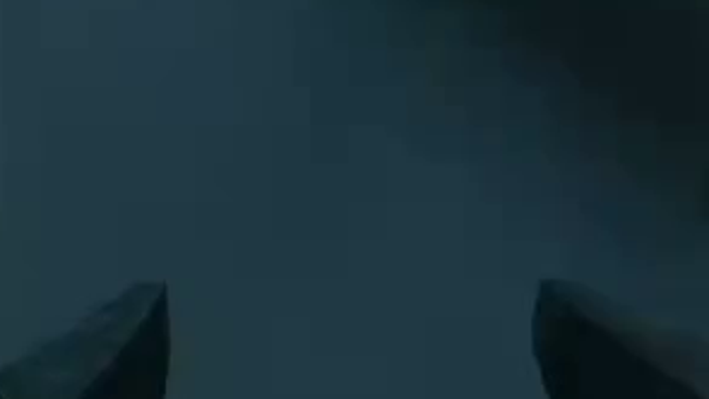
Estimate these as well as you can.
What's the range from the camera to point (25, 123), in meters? 0.402 m
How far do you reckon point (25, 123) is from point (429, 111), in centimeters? 21.7 cm
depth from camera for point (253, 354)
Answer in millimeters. 324 mm
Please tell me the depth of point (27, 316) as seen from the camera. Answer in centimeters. 36.1 cm
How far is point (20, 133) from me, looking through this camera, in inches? 15.8 in
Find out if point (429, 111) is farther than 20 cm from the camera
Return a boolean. True
